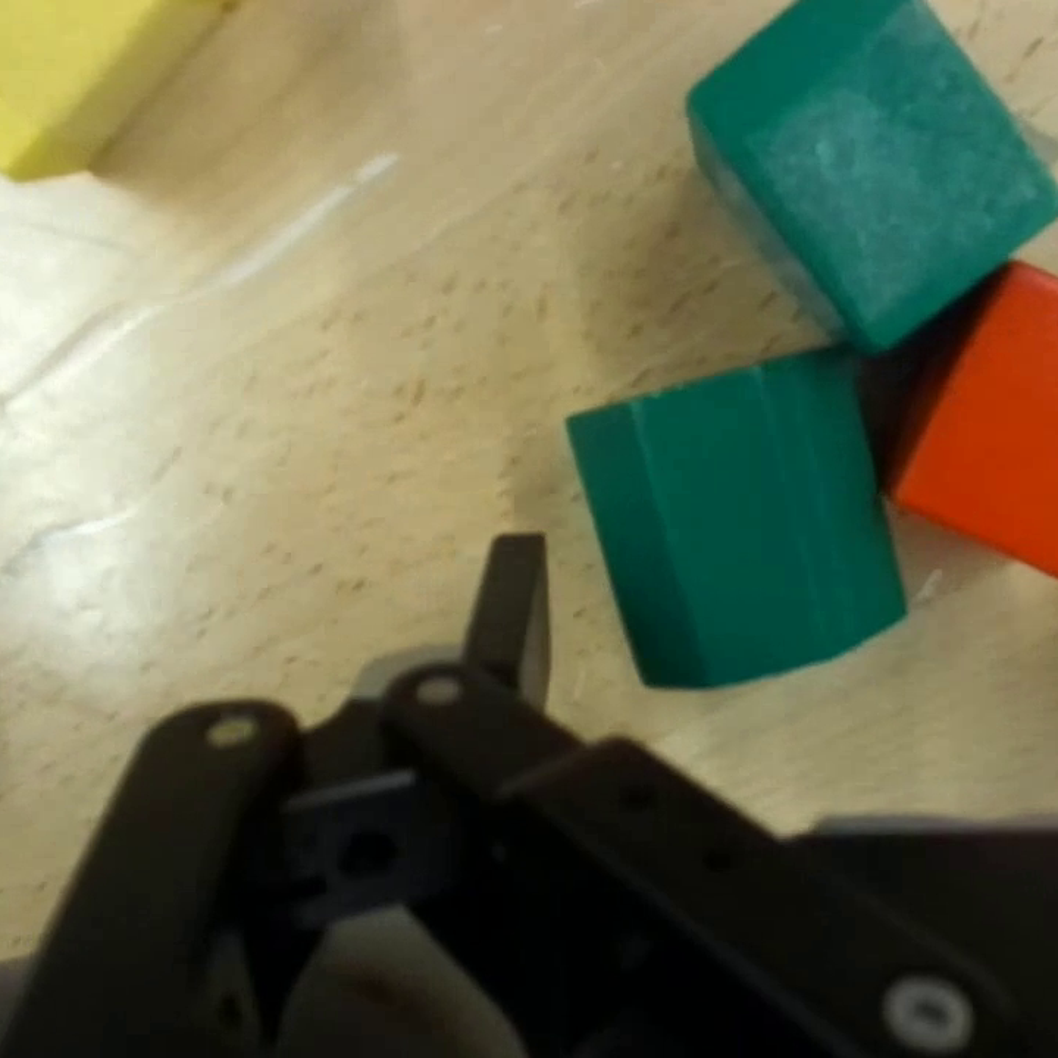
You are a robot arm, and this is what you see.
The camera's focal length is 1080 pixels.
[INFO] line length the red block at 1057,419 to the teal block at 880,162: 43mm
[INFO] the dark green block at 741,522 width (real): 41mm
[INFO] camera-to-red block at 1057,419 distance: 147mm
